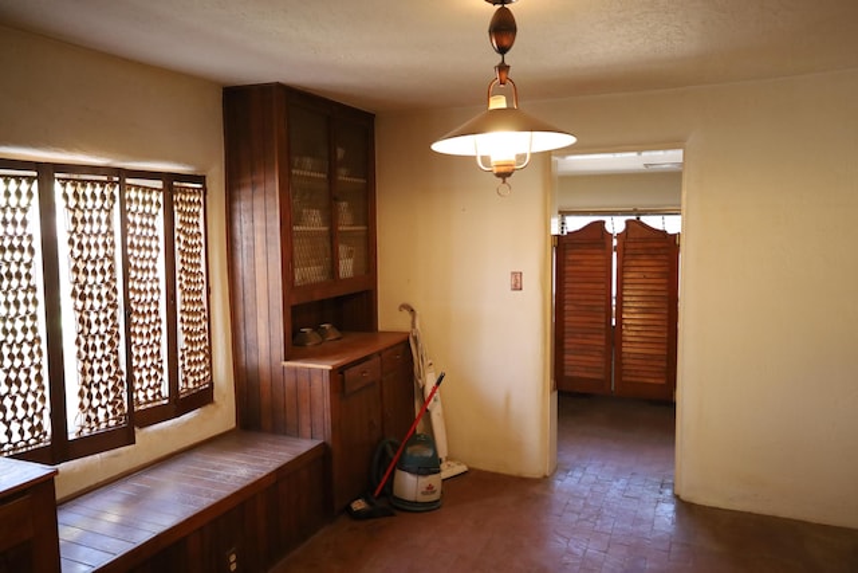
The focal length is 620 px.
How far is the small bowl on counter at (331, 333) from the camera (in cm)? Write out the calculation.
Endpoints: (318, 332), (340, 332)
Actual span ≈ 14.0 cm
Span in the image = 340 − 318 = 22 px
Distance from the camera = focal length × actual span / span in the image = 620 × 14.0 / 22 = 394.5 cm
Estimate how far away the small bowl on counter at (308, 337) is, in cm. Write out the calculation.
Endpoints: (293, 340), (323, 338)
Actual span ≈ 17.6 cm
Span in the image = √((323 − 293)² + (340 − 338)²) = 30 px
Distance from the camera = focal length × actual span / span in the image = 620 × 17.6 / 30 = 363.7 cm
